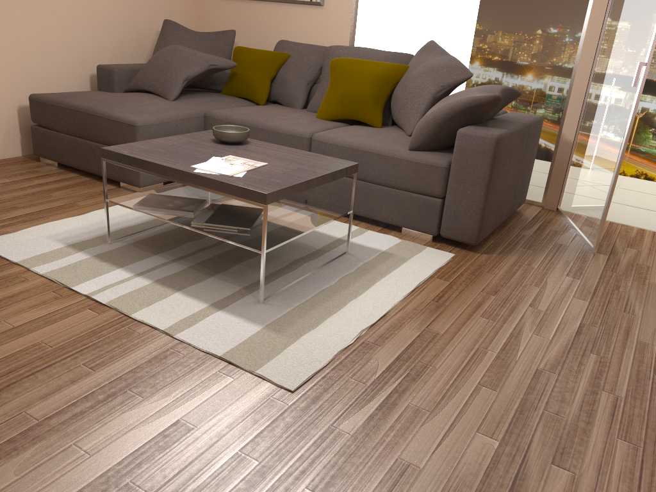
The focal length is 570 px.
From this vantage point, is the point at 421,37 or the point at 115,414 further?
the point at 421,37

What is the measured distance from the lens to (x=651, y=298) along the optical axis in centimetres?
320

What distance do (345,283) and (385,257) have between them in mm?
476

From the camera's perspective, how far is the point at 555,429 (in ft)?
6.74

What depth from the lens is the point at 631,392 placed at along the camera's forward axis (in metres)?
2.31

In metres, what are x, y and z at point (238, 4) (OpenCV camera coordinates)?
(-0.90, -2.43, 5.70)

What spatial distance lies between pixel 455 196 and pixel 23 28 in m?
3.66

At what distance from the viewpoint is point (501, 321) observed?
2783mm

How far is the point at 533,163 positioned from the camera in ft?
14.5

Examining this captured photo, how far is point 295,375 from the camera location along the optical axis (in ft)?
7.25

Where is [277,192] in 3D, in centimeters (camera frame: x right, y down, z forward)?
(-23, -24, 259)

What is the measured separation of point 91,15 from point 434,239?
364cm

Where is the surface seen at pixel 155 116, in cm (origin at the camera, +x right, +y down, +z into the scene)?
(-123, -93, 408)

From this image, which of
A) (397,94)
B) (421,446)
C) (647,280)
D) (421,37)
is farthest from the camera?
(421,37)

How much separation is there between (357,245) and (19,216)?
210 centimetres

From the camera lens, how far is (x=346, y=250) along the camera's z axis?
3406 millimetres

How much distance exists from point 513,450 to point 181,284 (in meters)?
1.71

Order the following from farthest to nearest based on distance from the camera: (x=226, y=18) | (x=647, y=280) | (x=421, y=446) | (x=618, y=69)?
(x=226, y=18), (x=618, y=69), (x=647, y=280), (x=421, y=446)

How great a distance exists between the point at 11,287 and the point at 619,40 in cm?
396

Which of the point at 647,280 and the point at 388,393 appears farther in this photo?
the point at 647,280

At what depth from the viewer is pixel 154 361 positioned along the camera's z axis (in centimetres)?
223

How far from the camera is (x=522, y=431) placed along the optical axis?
79.8 inches

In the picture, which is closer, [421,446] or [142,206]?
[421,446]
